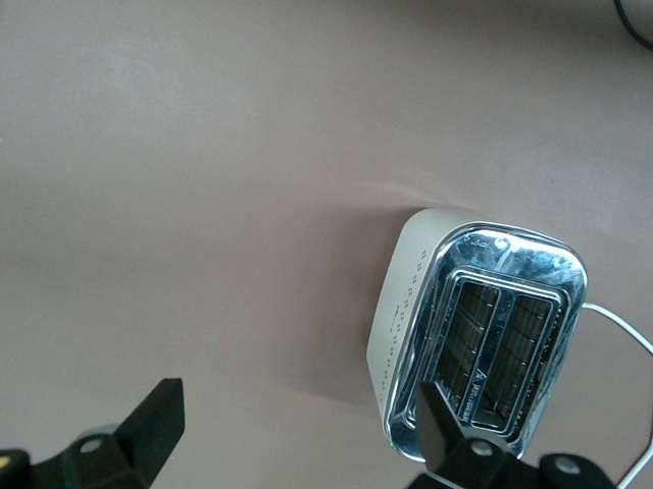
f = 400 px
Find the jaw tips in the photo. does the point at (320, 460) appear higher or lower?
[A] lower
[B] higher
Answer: A
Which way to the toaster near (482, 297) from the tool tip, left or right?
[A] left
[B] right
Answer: B
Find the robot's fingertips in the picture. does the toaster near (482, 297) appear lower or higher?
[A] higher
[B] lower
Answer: A
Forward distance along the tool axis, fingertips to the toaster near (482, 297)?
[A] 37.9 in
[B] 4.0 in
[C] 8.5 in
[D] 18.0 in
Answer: C
